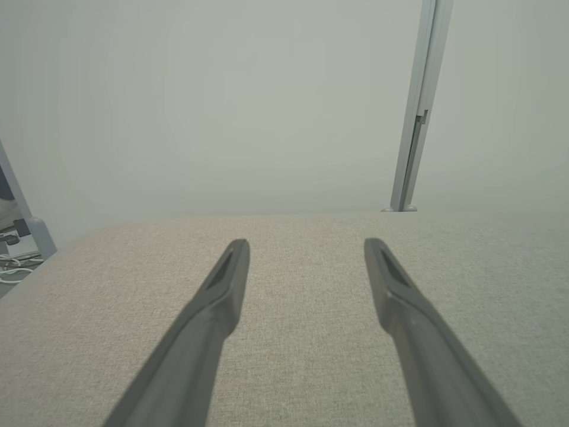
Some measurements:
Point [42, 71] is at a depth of six hundred fifty-eight millimetres.
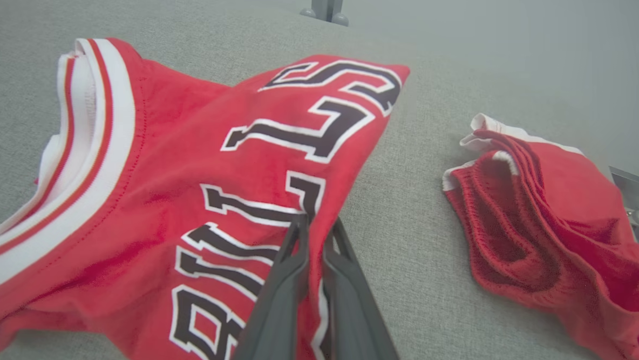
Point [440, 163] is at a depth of two hundred twenty-nine millimetres.
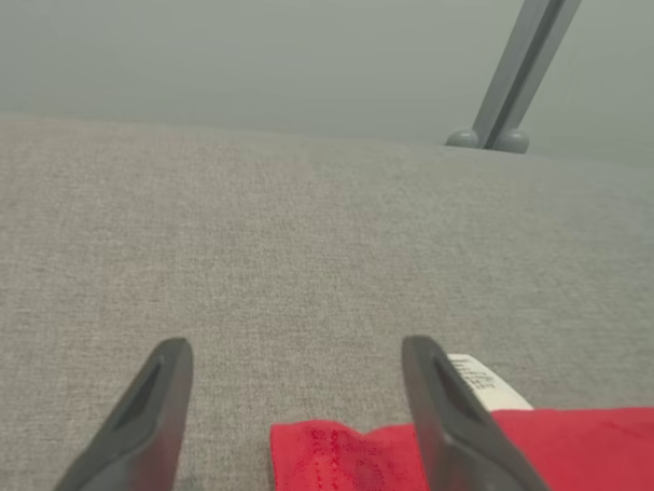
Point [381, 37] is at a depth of five hundred seventy-five millimetres.
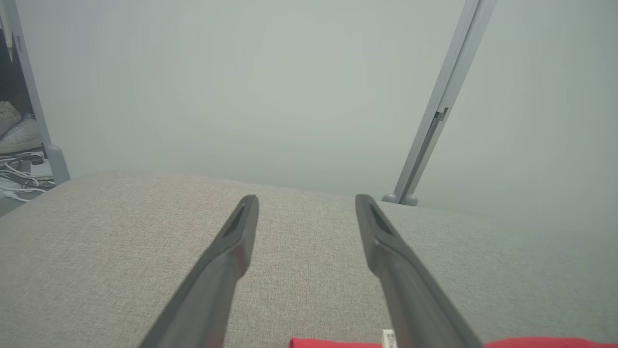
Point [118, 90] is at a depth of six hundred one millimetres.
